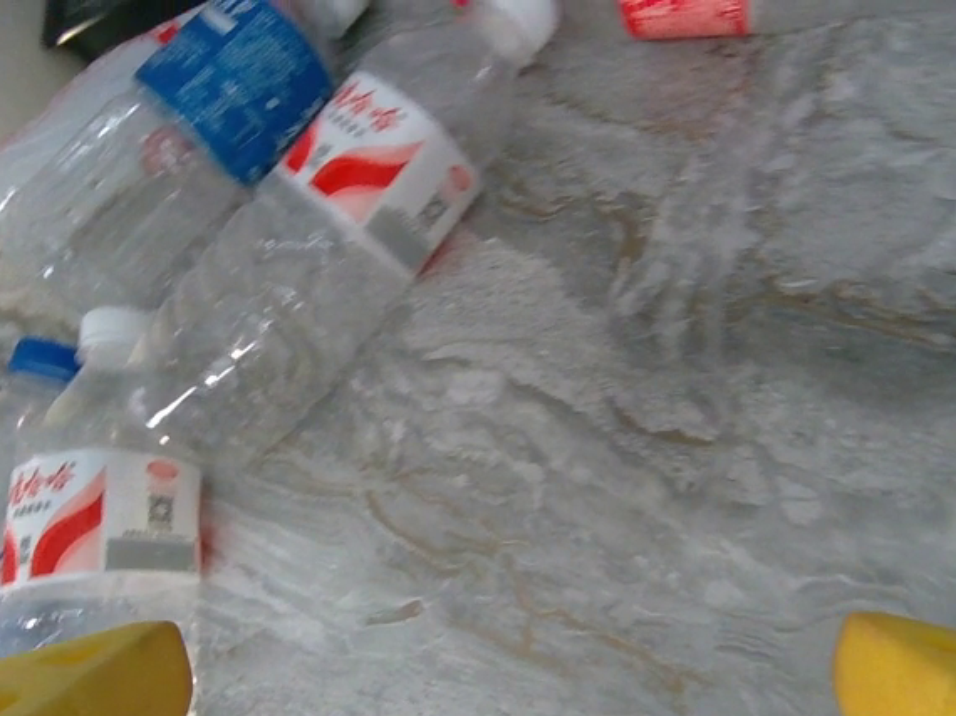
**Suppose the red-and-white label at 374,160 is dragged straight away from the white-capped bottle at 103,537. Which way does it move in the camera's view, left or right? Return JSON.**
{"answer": "right"}

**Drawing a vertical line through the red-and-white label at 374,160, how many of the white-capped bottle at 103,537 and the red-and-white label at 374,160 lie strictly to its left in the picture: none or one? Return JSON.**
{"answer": "one"}

